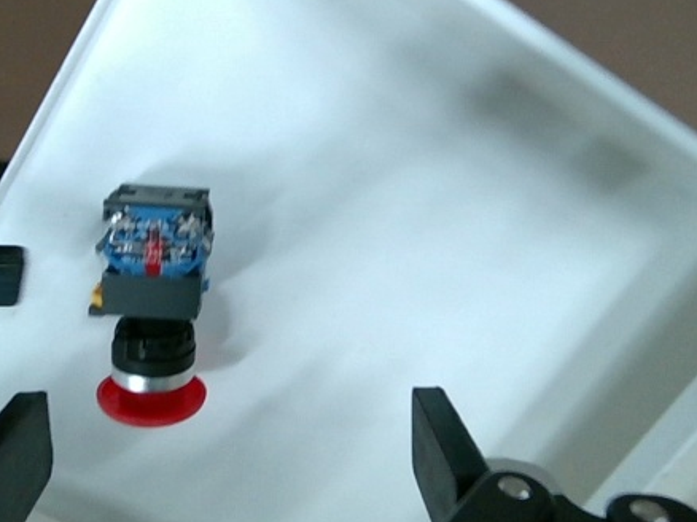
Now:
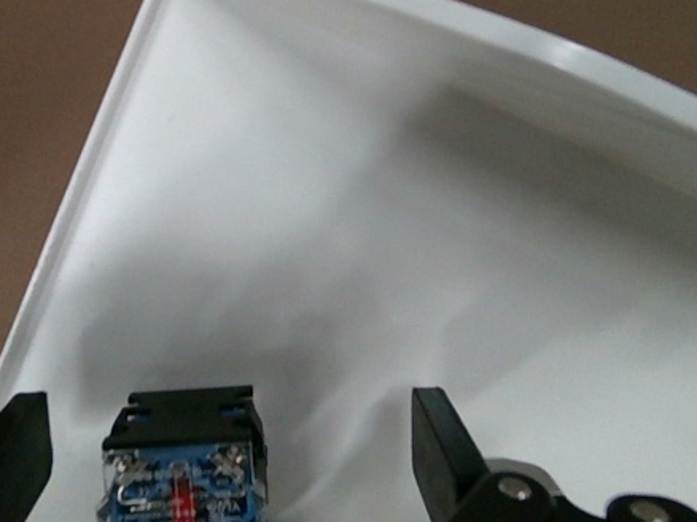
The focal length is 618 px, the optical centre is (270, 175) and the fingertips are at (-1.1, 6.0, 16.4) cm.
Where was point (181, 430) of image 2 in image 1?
[158, 200]
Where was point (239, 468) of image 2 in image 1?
[194, 229]
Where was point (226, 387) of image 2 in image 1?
[191, 188]
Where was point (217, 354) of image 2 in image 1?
[188, 168]
